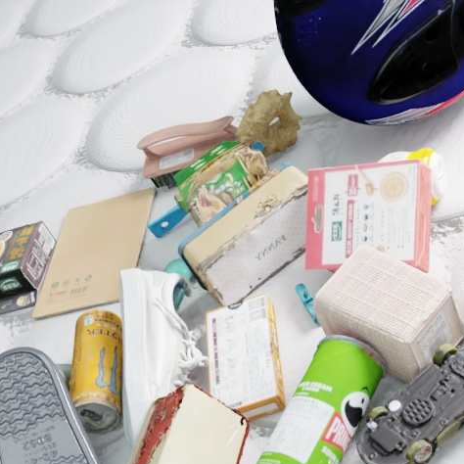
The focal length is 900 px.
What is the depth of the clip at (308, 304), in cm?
97.2
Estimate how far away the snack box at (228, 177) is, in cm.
109.5
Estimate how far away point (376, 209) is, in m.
0.94
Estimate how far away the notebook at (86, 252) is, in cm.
121.3
